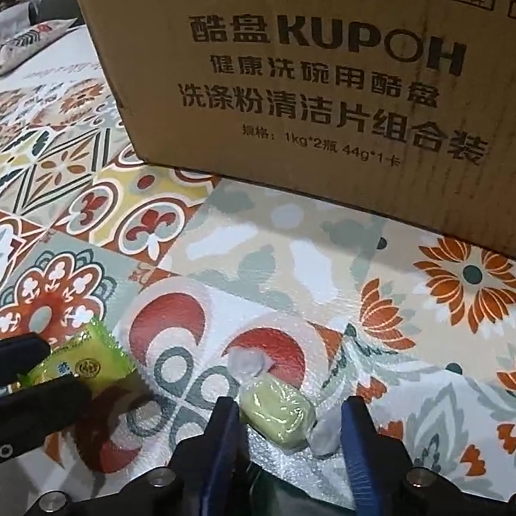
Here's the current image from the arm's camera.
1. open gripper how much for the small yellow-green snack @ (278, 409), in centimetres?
Approximately 1.9 centimetres
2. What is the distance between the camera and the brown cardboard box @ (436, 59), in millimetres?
Approximately 94 millimetres
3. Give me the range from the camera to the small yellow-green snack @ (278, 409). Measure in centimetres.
Approximately 11.9 centimetres
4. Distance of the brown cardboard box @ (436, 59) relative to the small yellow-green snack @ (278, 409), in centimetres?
Approximately 12.6 centimetres
